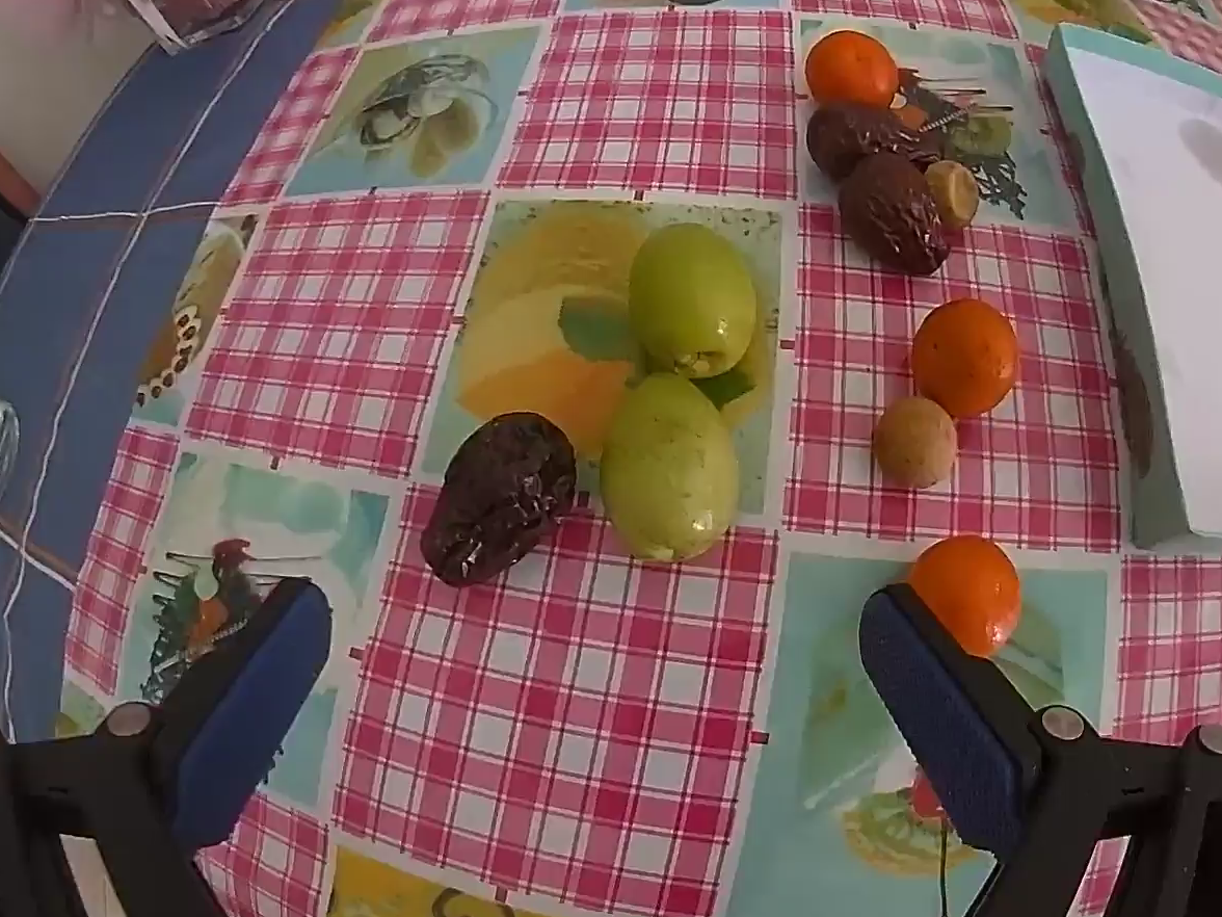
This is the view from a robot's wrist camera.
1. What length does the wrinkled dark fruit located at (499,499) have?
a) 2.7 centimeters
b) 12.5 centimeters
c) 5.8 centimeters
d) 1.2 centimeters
c
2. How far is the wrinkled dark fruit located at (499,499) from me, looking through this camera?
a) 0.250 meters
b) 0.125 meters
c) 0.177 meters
c
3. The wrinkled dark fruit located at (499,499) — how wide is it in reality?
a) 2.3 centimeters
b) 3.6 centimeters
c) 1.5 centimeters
b
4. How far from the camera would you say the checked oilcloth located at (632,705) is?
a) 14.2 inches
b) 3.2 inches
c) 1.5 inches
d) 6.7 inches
d
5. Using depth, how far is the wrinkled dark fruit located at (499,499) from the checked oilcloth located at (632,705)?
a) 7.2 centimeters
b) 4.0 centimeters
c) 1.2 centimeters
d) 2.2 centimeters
a
